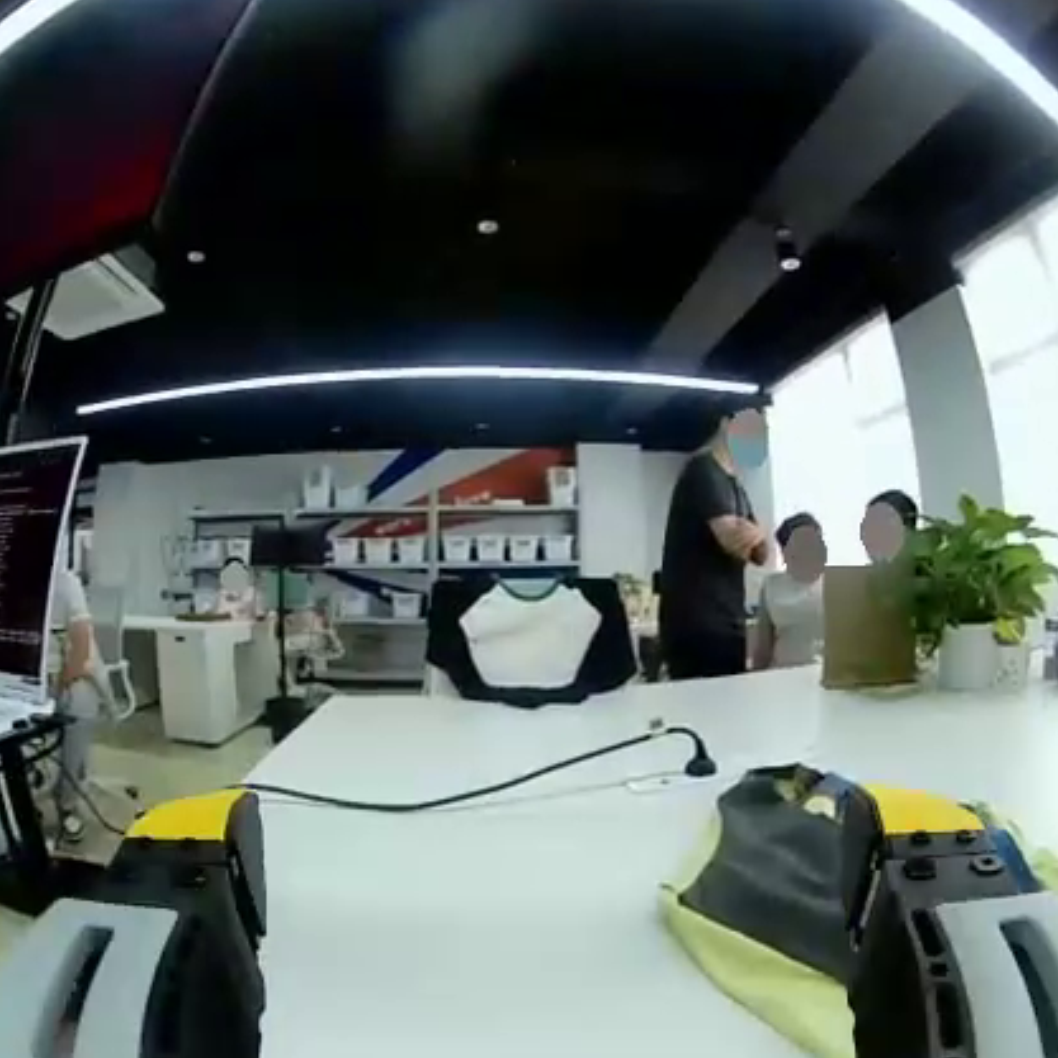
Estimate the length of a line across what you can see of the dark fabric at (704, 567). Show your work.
Physical size ≈ 59.9 cm
Edge pixels: (700, 633), (712, 458)
Apparent size = sqrt((712 - 700)^2 + (633 - 458)^2) = 175 px
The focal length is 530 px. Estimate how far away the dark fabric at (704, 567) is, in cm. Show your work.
Depth = focal length * physical size / apparent size = 530 * 59.9 / 175 = 181.4 cm
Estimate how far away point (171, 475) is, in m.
4.700
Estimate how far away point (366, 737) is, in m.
0.732
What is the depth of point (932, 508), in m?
2.480
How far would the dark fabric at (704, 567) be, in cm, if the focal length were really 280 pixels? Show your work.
Depth = focal length * physical size / apparent size = 280 * 59.9 / 175 = 95.8 cm
